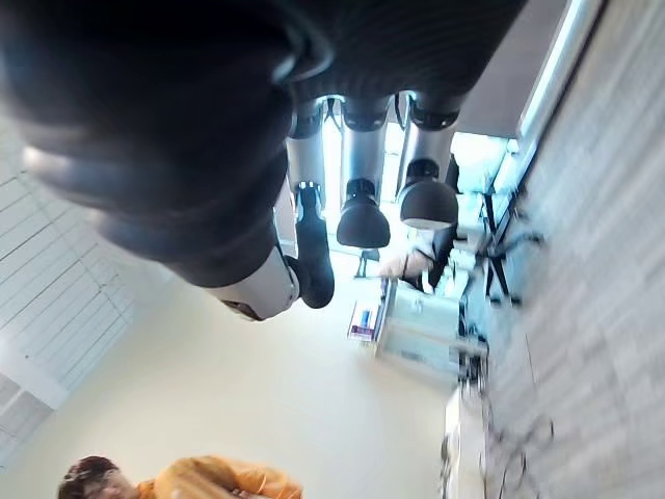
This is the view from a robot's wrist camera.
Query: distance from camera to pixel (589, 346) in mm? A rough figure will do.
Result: 1210 mm
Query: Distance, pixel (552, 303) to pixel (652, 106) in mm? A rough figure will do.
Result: 834 mm
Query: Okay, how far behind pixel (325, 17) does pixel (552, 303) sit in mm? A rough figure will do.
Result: 1471 mm
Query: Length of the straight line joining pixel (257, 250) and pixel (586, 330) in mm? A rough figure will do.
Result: 1561 mm
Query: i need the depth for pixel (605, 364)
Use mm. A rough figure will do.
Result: 1111 mm
